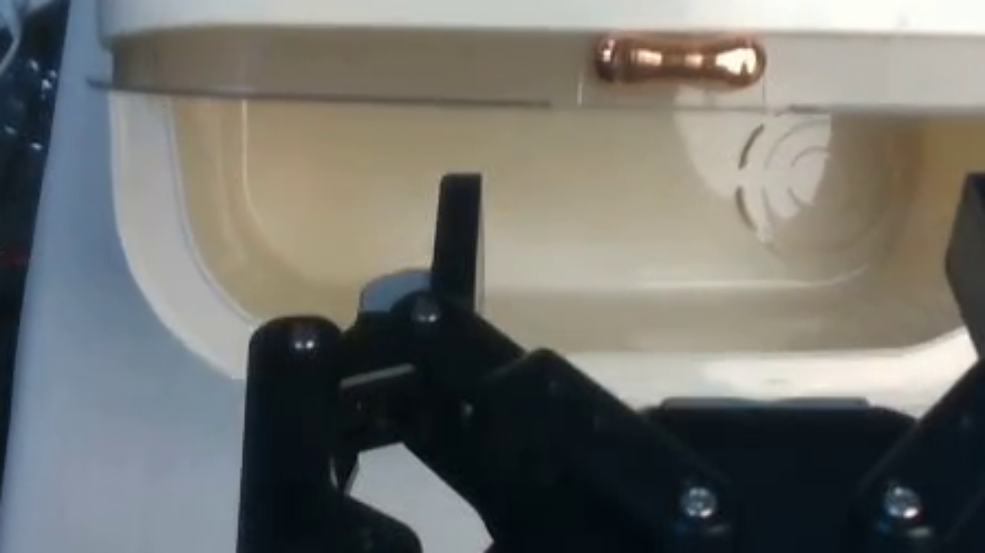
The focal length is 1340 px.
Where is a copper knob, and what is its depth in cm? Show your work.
Pixel: (684, 60)
Endpoints: (593, 54), (765, 63)
Apparent size = √((765 - 593)² + (63 - 54)²) = 172 px
True size ≈ 4.3 cm
Depth = focal length · true size / apparent size = 1340 · 4.3 / 172 = 33.5 cm
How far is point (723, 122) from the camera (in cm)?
59.9
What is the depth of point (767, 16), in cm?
33.5
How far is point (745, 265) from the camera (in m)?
0.612
